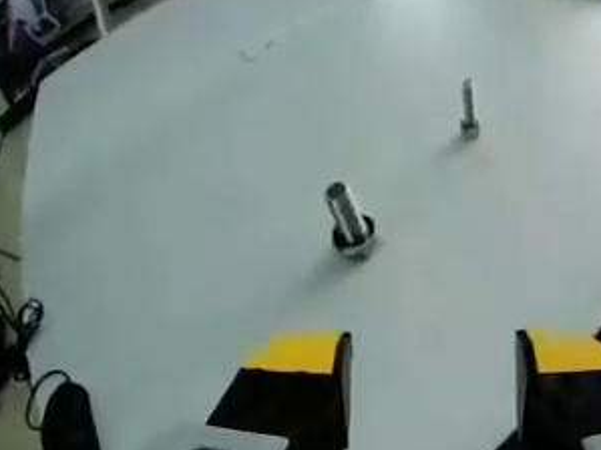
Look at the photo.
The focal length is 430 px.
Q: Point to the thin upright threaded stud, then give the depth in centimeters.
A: [469, 109], 36.2 cm
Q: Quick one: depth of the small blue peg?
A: not in view
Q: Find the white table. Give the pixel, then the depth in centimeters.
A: [258, 77], 56.1 cm
